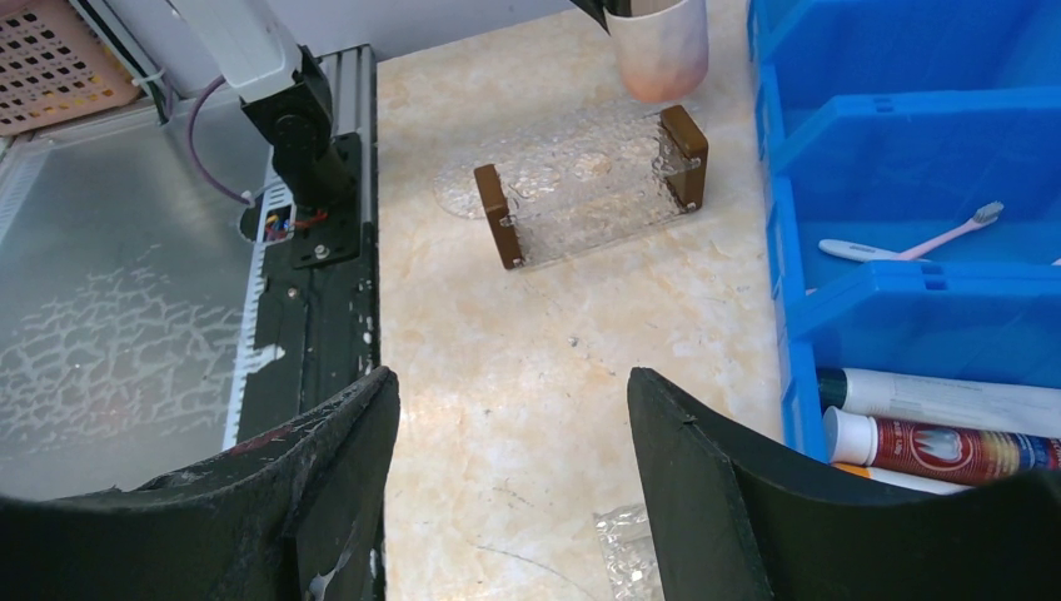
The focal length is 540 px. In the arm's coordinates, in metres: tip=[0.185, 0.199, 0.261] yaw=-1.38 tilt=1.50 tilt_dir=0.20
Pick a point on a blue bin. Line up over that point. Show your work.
Blue bin: pixel (907, 103)
Spot straight below the gripper: (578, 560)
Gap right in the image ≈ 0.255 m
Gap up in the image ≈ 0.261 m
Image right, in the arm's axes = (cos(yaw), sin(yaw)) = (cos(-1.38), sin(-1.38)) = (0.190, -0.982)
Image up, in the arm's axes = (-sin(yaw), cos(yaw)) = (0.982, 0.190)
Move = gap right * image right + gap up * image up = 0.255 * (0.190, -0.982) + 0.261 * (0.982, 0.190) = (0.305, -0.201) m
Target = tip + move = (0.185, 0.199) + (0.305, -0.201) = (0.490, -0.002) m
Distance to move = sqrt(0.305^2 + (-0.201)^2) = 0.365 m
Lined up to begin with (within 0.02 m)? 0.365 >= 0.02, so no
